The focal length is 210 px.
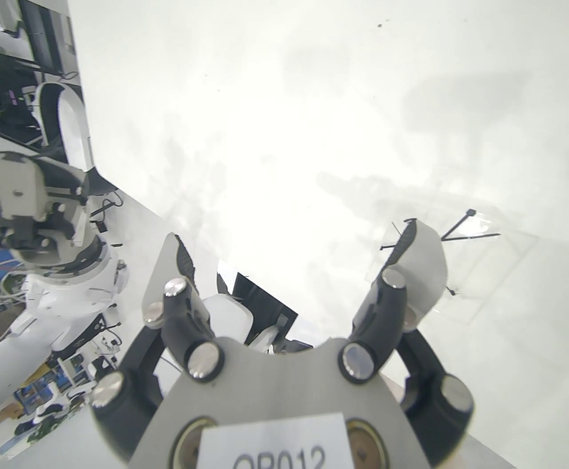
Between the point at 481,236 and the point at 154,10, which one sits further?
the point at 154,10

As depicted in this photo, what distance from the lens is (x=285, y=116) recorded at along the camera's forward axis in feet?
0.772

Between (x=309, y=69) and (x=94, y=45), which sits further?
(x=94, y=45)

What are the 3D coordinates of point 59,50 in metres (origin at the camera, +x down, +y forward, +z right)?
(-1.347, 1.495, -1.766)

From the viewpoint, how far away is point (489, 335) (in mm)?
203

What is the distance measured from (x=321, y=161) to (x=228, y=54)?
0.573ft

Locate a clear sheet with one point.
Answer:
(497, 266)

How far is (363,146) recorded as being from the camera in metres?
0.207

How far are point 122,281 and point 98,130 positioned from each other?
1.160ft

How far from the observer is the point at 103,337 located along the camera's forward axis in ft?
10.424

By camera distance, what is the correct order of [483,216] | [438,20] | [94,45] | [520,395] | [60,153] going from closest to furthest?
[438,20]
[483,216]
[520,395]
[94,45]
[60,153]

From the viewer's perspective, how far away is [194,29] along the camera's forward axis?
25.2 cm

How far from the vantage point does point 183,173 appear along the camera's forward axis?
35.2cm

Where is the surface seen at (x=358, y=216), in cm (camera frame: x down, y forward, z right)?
(-0.9, 23.3, 8.3)

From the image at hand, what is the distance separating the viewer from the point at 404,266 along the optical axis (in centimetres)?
7.7

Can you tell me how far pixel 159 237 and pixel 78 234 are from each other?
1976mm

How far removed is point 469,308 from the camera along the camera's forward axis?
0.205 m

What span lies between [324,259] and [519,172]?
0.646 ft
